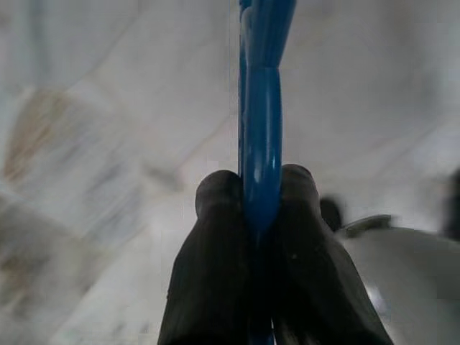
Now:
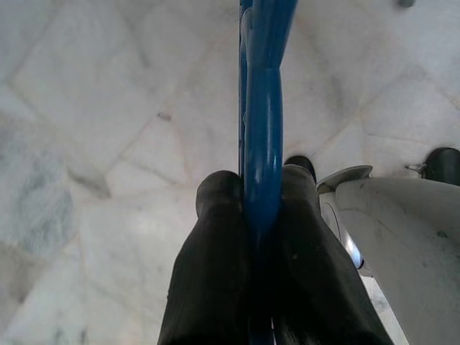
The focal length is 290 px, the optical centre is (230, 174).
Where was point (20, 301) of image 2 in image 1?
[85, 291]
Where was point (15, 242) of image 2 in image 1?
[83, 232]
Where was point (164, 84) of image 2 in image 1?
hidden
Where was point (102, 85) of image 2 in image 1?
[184, 77]
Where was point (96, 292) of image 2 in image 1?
[161, 287]
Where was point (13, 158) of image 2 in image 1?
[88, 148]
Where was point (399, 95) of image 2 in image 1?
out of view
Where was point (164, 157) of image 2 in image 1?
hidden
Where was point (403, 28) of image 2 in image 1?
out of view
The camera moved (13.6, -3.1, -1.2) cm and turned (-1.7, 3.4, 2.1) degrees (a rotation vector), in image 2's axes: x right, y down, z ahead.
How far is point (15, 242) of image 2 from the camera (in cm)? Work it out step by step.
Match in image 1: (83, 232)
Lens distortion: small
With the camera's turn undone = (83, 232) rotated by (1.7, -3.4, -2.1) degrees = (64, 231)
Parallax in x = 64 − 15 = 49 px
Pixels from centre = 64 − 230 = -166 px
Depth = (focal length × move right − pixels from centre × move ahead) ÷ parallax = (290 × 13.6 − (-166) × (-1.2)) ÷ 49 = (3944 − 199.2) ÷ 49 = 3744.8 ÷ 49 = 76.4 cm
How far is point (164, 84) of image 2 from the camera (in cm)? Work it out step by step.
Match in image 1: hidden, so can't triangulate
Estimated depth ≈ 60.5 cm
